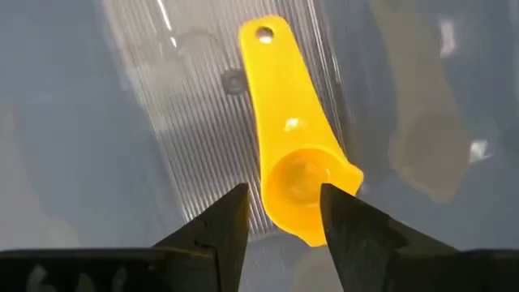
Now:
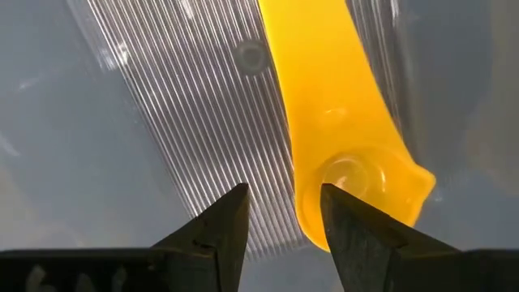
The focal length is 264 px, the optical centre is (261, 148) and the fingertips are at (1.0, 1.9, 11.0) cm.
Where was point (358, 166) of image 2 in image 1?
[310, 164]
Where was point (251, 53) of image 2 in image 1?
[233, 79]
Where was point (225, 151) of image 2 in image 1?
[214, 165]
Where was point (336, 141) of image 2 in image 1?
[291, 143]
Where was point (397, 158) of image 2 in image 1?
[336, 158]
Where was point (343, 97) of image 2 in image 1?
[297, 111]
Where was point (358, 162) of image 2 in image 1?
[309, 161]
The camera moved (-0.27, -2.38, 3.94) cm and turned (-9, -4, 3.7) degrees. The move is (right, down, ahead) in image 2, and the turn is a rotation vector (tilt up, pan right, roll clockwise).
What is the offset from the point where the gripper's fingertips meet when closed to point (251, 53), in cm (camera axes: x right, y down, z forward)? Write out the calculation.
In image 1: (233, 79)
Lens distortion: small, but the shift is too small to rely on once the turn is undone
Depth ≈ 13.0 cm
Right of the camera = (x − centre x) × depth ÷ focal length = (251 − 261) × 13.0 ÷ 264 = -0.5 cm
Down from the camera = (y − centre y) × depth ÷ focal length = (53 − 148) × 13.0 ÷ 264 = -4.7 cm
Offset = (right, down, depth) − fingertips = (-0.5, -4.7, 13.0) − (1.0, 1.9, 11.0) = (-1.5, -6.6, 2.0) cm
Between the fingers? no
